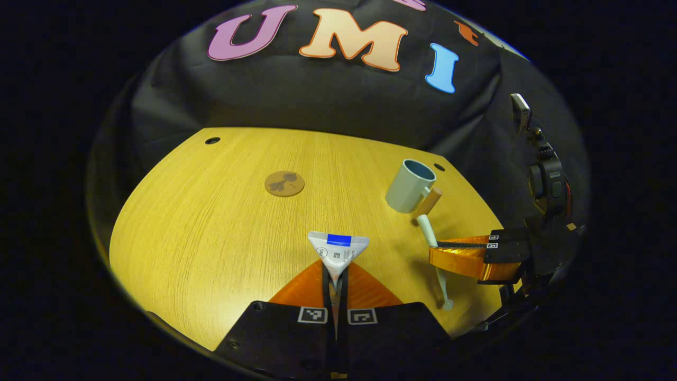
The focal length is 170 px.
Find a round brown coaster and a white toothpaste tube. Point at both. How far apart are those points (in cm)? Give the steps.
Round brown coaster: pixel (284, 183), depth ≈ 34.3 cm
White toothpaste tube: pixel (338, 253), depth ≈ 12.7 cm
Offset across the image ≈ 13.6 cm
Depth offset = 34.3 - 12.7 = 21.6 cm
Distance = √(offset across the image² + depth offset²) = √(13.6² + 21.6²) = 25.5 cm
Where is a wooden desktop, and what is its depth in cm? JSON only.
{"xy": [211, 211], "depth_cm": 24.1}
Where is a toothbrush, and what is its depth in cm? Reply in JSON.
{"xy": [431, 238], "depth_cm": 16.1}
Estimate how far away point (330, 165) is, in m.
0.440
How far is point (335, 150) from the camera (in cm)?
51.9
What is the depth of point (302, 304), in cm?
7.4
